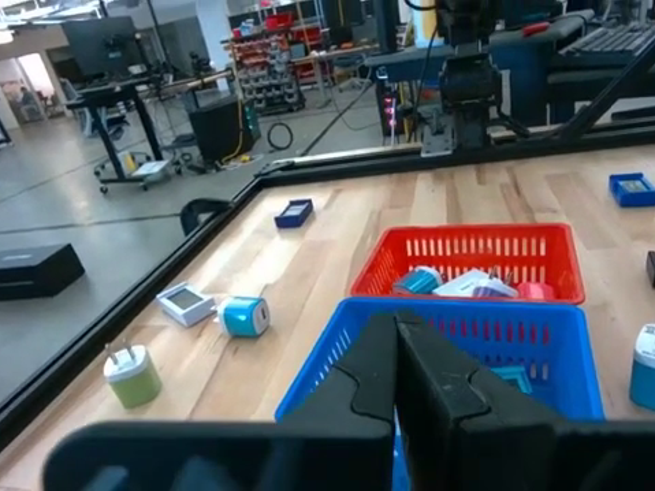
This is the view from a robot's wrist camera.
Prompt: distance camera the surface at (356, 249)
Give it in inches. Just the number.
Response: 19.8

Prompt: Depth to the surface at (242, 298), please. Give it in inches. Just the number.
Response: 15.6

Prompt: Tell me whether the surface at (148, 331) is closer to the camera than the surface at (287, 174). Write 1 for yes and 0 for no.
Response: 1

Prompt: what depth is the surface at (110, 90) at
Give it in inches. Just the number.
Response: 141.9

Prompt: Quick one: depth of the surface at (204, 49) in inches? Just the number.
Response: 195.1

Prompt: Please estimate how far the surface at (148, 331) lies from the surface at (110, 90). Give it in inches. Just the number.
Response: 148.0

